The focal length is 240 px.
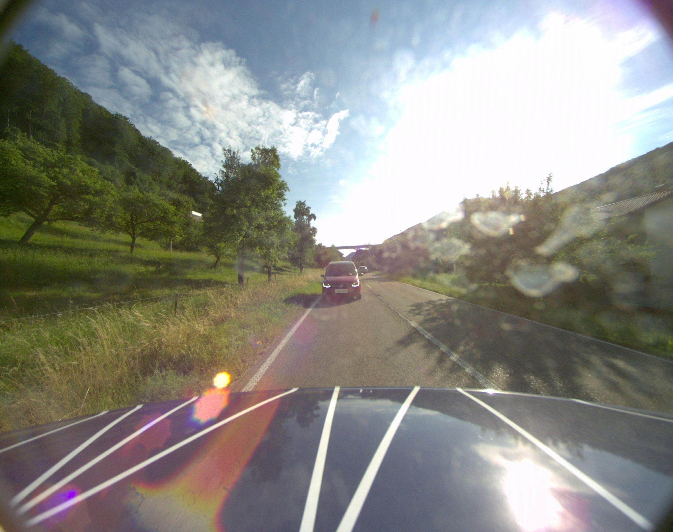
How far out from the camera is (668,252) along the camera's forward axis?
19759mm

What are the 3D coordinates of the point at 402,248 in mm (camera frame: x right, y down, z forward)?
(8490, -2562, 31051)

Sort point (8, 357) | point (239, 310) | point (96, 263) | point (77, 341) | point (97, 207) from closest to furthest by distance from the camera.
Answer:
point (8, 357) < point (77, 341) < point (239, 310) < point (96, 263) < point (97, 207)

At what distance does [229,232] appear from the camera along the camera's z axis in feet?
35.2

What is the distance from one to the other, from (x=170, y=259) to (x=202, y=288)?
26.3ft

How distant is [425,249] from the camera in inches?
1236

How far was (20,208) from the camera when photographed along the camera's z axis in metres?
13.5

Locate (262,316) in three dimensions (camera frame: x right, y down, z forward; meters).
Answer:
(-2.45, 1.53, 7.67)

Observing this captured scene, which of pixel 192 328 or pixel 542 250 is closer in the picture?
pixel 192 328

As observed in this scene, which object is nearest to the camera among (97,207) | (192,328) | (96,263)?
(192,328)

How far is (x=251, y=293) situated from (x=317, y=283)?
7663 millimetres

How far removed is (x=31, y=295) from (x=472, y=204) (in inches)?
779

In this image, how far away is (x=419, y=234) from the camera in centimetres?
3054

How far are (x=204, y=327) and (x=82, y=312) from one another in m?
5.52

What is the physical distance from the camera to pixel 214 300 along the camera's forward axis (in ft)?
31.2

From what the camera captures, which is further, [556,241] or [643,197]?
[643,197]

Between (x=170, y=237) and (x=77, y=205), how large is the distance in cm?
582

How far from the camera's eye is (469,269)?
13.8 metres

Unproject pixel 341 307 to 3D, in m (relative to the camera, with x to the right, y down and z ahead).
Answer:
(0.16, 1.55, 9.35)

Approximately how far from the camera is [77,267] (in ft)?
37.8

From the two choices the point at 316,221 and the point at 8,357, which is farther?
the point at 316,221

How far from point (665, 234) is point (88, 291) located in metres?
39.2

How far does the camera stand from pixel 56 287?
31.0 feet
